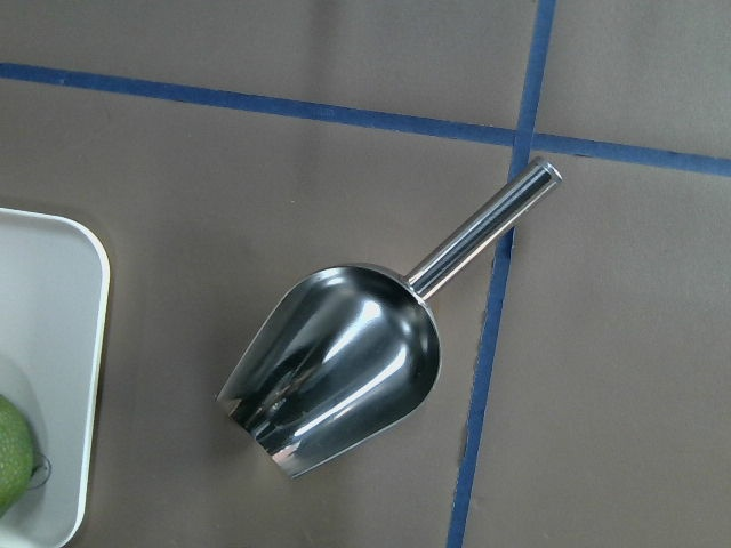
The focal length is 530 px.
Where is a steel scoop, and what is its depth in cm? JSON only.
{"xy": [340, 362], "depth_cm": 30.6}
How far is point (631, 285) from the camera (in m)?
0.32
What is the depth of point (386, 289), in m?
0.29
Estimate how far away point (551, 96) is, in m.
0.32
